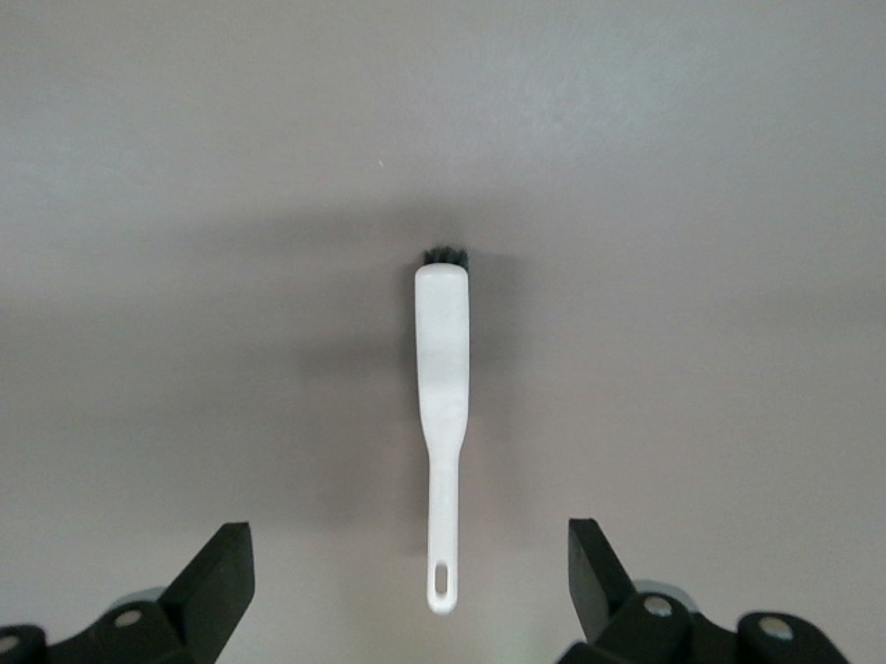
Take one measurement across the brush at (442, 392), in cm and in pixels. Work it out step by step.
True size ≈ 29.5 cm
Endpoints: (442, 246), (442, 613)
Size in pixels = 613 - 246 = 367 px
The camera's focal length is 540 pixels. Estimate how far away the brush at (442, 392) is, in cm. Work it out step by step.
Distance from the camera = focal length · true size / size in pixels = 540 · 29.5 / 367 = 43.4 cm
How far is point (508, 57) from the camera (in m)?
0.368
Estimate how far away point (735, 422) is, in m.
0.449
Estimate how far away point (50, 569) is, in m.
0.550
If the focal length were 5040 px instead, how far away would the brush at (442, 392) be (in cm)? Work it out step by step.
Distance from the camera = focal length · true size / size in pixels = 5040 · 29.5 / 367 = 405.1 cm
